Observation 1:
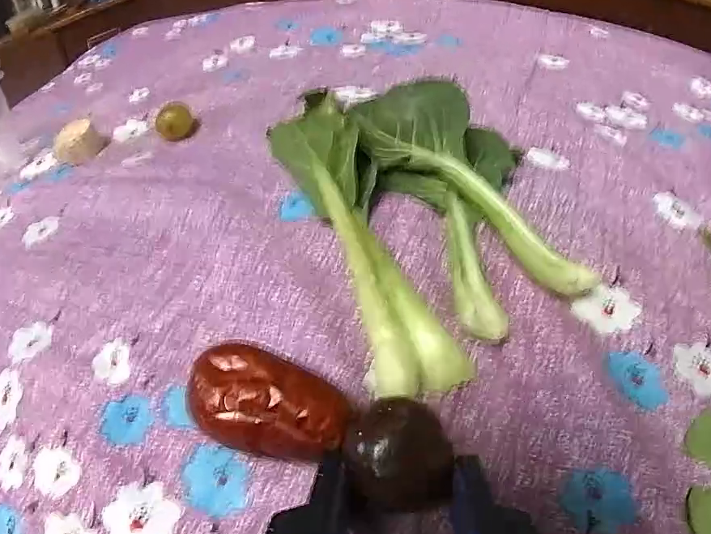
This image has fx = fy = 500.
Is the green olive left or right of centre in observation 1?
left
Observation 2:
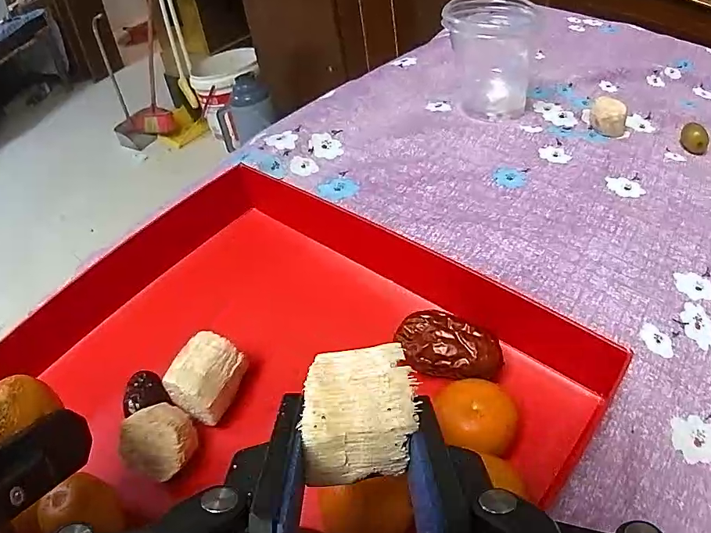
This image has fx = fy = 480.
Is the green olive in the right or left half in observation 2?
right
